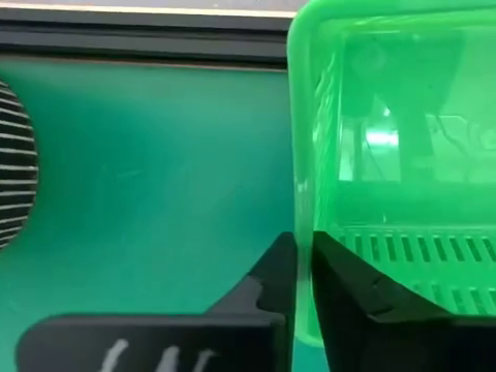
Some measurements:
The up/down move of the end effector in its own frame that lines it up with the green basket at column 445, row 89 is 0.045 meters up.
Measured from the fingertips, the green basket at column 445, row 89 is 0.104 meters away.
